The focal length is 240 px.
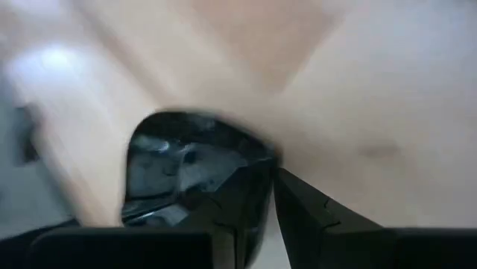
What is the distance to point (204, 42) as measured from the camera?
0.133m

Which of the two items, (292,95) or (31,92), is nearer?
(292,95)

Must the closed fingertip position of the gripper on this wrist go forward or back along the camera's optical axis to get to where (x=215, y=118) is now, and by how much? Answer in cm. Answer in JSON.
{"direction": "forward", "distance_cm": 2.1}

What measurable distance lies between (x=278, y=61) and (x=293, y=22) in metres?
0.018

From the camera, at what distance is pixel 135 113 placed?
6.68 inches

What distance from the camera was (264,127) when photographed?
120mm

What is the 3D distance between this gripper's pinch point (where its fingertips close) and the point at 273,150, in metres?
0.016

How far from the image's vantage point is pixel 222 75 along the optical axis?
129mm

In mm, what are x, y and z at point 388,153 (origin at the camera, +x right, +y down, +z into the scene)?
(58, 6, 94)

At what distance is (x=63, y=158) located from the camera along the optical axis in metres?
0.231

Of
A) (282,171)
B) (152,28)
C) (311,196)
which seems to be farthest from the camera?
(152,28)

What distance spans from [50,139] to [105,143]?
0.099 metres

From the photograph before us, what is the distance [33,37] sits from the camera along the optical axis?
0.236 m

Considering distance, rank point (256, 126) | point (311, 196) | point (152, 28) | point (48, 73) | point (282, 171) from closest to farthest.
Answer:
point (311, 196), point (282, 171), point (256, 126), point (152, 28), point (48, 73)

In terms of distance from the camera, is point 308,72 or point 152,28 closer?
point 308,72

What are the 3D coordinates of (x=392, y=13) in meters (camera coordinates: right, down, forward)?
(0.056, -0.046, 0.088)

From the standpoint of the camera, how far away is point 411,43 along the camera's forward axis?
3.39 inches

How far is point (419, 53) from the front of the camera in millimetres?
85

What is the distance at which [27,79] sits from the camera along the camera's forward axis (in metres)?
0.254

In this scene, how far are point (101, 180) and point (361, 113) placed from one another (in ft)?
0.660

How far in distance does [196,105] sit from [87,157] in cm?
13.5

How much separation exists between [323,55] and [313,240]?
75 mm

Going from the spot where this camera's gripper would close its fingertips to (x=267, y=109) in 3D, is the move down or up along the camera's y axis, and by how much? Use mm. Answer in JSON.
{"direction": "up", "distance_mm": 32}

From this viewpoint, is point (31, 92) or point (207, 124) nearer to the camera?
point (207, 124)

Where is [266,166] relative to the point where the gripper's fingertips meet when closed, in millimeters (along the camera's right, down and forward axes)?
(1, -5, 2)

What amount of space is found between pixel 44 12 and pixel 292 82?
0.819 ft

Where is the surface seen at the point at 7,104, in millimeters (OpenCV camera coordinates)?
(-278, -40, 285)
